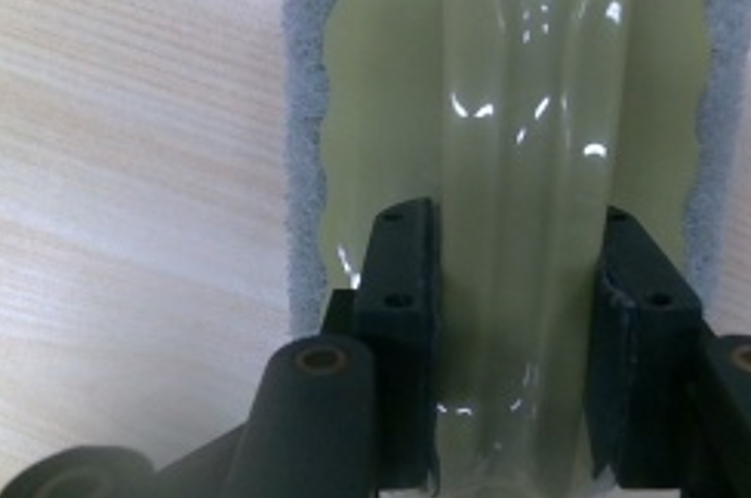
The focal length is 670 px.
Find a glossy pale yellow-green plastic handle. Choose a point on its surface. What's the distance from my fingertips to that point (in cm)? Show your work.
Where the fingertips would meet: at (492, 253), depth ~ 11.2 cm
Glossy pale yellow-green plastic handle: at (515, 50), depth ~ 8.3 cm
Ahead = object depth - fingertip depth = 8.3 - 11.2 = -2.9 cm
Right of the fingertips ~ 0.1 cm
Down from the fingertips ~ -2.7 cm
Distance = sqrt(ahead**2 + right**2 + down**2) = sqrt((-2.9)**2 + 0.1**2 + (-2.7)**2) = 4.0 cm
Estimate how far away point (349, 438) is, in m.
0.060
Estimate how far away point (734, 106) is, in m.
0.136
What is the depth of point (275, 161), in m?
0.143
